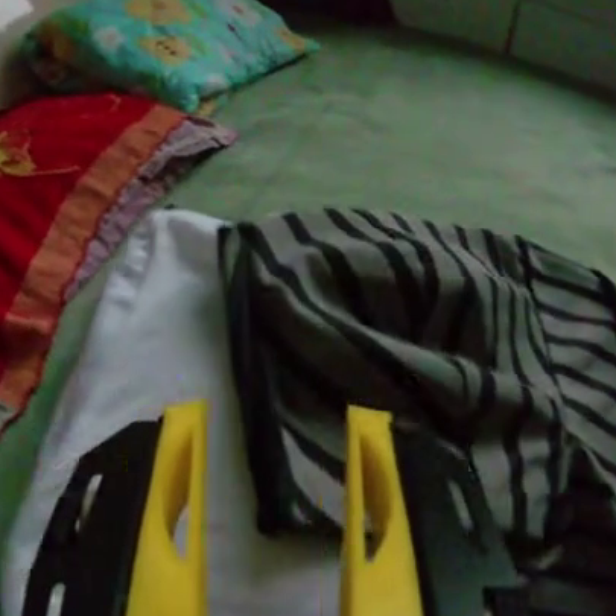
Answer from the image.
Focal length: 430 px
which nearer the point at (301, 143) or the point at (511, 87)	The point at (301, 143)
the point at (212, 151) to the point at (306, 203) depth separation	11.0 centimetres
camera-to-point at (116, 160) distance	50.6 centimetres
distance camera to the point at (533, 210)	54.0 centimetres
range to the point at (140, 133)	54.4 centimetres
